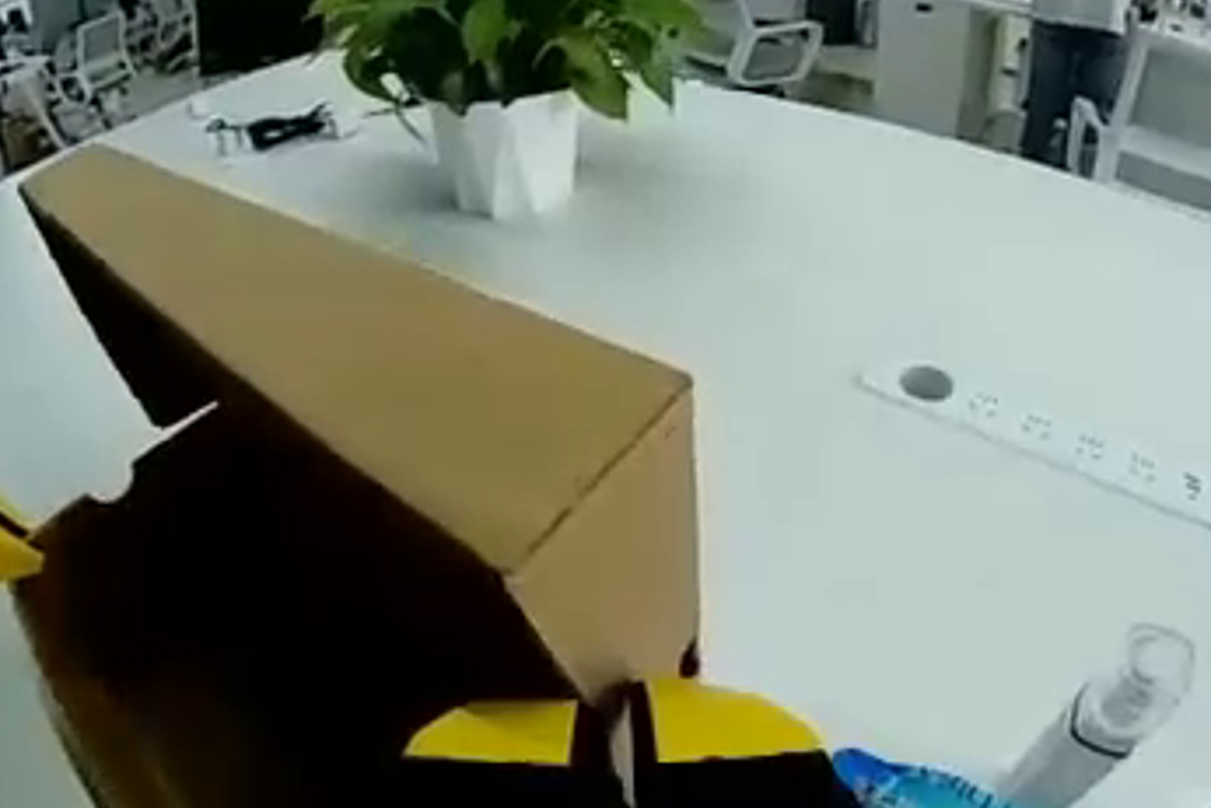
the white pot span across (centimetres):
13.1
the white pot depth (from camera) (centimetres):
68.4
